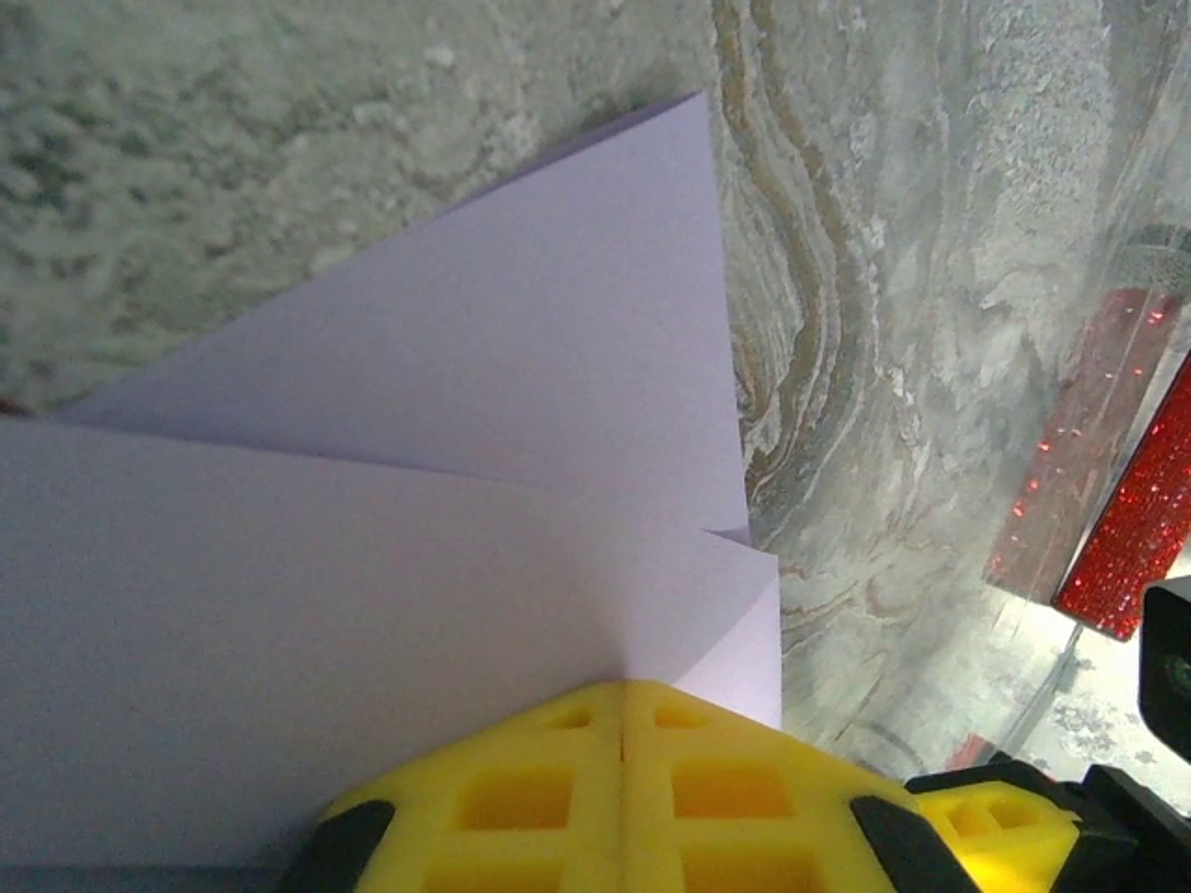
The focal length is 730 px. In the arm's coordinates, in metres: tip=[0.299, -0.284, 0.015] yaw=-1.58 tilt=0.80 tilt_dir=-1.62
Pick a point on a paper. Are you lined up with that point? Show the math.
Paper: at (242, 631)
Where the gripper would land if lowered straight down: (602, 712)
Gap right in the picture ~ -0.037 m
Gap up in the picture ~ 0.037 m
Picture right, in the arm's axes = (cos(yaw), sin(yaw)) = (cos(-1.58), sin(-1.58)) = (-0.009, -1.000)
Picture up, in the arm's axes = (-sin(yaw), cos(yaw)) = (1.000, -0.009)
Move = gap right * picture right + gap up * picture up = -0.037 * (-0.009, -1.000) + 0.037 * (1.000, -0.009) = (0.037, 0.037) m
Goal = tip + move = (0.299, -0.284) + (0.037, 0.037) = (0.336, -0.247) m
Distance to move = sqrt(0.037**2 + 0.037**2) = 0.052 m
Lined up (within 0.02 m)? 0.052 >= 0.02, so no
